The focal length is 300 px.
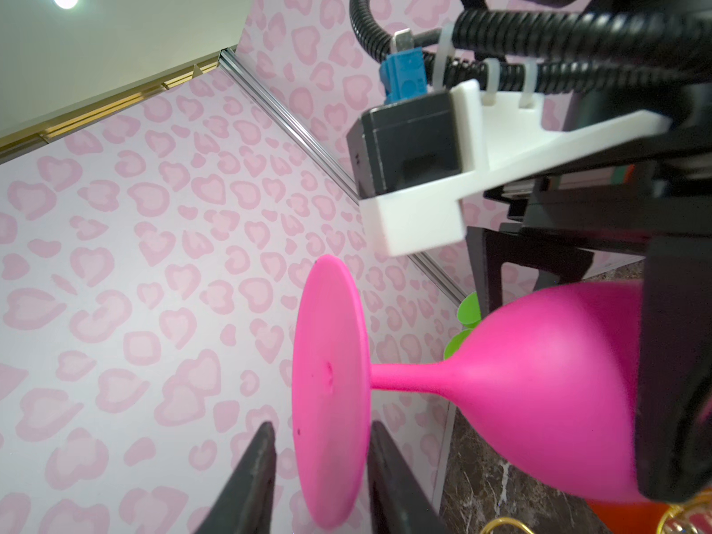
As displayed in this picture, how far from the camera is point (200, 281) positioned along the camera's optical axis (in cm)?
52.0

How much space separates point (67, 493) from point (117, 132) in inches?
21.98

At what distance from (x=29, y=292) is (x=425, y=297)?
2.717ft

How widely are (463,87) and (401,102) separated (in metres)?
0.02

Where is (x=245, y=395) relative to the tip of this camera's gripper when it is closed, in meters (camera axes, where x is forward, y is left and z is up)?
(0.401, 0.180, -0.156)

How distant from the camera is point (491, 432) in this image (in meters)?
0.12

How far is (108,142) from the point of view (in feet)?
1.68

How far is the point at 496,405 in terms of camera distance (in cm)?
11.5

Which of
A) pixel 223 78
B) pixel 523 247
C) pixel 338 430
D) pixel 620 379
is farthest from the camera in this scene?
pixel 223 78

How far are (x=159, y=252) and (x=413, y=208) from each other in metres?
0.55

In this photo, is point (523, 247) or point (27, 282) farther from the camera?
point (27, 282)

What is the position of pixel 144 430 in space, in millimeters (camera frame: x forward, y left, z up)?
(394, 305, -220)

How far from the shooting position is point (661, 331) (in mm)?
96

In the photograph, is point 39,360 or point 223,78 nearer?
point 39,360

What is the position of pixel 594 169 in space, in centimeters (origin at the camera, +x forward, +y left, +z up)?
(11.3, -8.0, 3.1)

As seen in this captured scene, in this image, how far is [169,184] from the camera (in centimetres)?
55.4

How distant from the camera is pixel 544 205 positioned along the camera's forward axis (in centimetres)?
13.2

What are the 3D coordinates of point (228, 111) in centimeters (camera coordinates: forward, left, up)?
(70.6, 31.8, 36.0)

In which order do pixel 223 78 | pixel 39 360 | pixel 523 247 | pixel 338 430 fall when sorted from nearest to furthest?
pixel 338 430 → pixel 523 247 → pixel 39 360 → pixel 223 78

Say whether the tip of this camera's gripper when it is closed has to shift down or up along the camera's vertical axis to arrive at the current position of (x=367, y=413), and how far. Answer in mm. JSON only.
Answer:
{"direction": "up", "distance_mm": 17}

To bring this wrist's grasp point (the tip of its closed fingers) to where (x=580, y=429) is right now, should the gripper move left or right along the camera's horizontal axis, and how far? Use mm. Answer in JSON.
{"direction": "right", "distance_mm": 87}

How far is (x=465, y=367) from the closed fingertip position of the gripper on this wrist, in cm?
6.0

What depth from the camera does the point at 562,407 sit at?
111 mm

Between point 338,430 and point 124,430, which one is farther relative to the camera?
point 124,430

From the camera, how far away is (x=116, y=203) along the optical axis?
19.03 inches

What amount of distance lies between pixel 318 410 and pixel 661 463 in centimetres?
10.3
